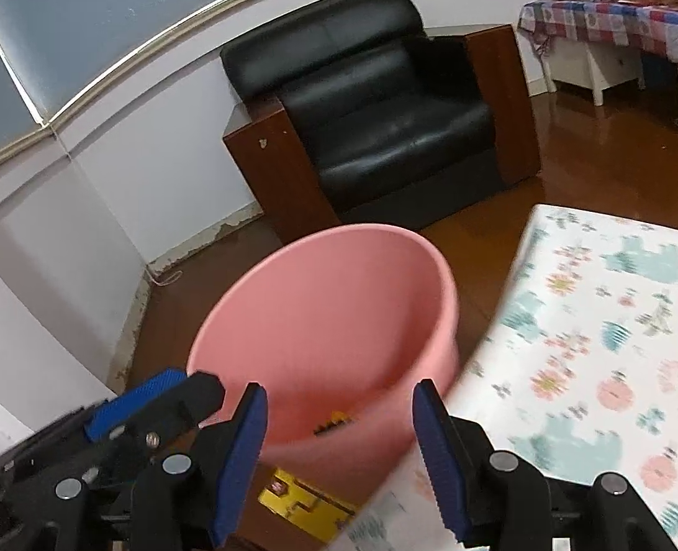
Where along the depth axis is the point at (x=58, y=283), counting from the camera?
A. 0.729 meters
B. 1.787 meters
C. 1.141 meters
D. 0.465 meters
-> C
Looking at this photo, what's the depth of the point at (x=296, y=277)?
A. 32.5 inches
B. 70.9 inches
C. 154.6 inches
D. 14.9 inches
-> D
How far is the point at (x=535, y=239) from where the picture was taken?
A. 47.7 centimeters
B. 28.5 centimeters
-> B
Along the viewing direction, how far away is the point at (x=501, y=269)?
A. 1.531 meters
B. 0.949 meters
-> B
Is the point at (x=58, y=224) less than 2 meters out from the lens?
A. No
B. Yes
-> B
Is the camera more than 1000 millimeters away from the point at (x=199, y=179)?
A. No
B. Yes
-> B
